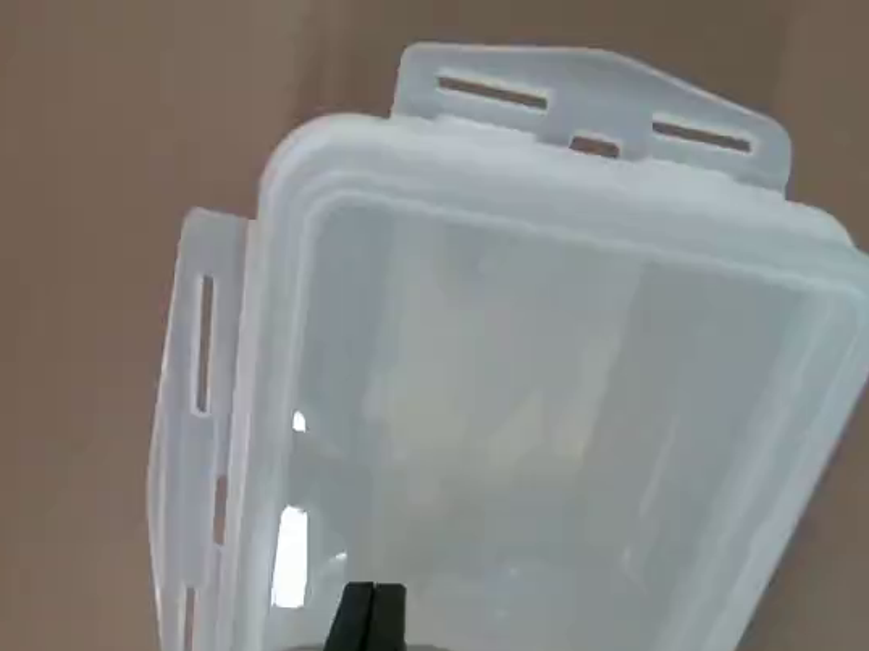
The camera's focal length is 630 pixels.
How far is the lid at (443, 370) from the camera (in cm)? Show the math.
True size ≈ 26.5 cm
Endpoints: (168, 330), (841, 428)
Apparent size = √((841 − 168)² + (428 − 330)²) = 680 px
Distance = focal length × true size ÷ apparent size = 630 × 26.5 ÷ 680 = 24.6 cm
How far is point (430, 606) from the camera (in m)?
0.29
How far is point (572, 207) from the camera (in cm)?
15.3
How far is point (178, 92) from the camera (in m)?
0.24
